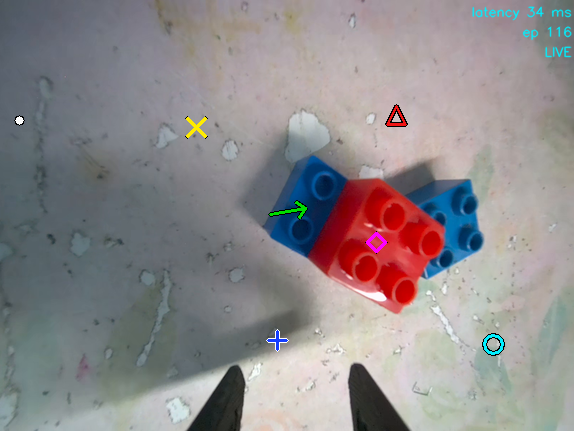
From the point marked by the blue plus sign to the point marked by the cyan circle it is 13.8 cm.
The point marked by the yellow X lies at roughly 9.2 cm from the camera.
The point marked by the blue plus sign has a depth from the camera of 10.9 cm.
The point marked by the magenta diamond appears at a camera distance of 7.4 cm.
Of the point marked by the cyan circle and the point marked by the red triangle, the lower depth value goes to the point marked by the red triangle.
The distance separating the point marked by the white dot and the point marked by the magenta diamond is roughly 11.8 cm.
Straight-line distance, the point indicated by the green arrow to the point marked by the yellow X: 4.9 cm.
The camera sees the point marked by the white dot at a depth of 8.1 cm.
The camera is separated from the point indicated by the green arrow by 8.5 cm.
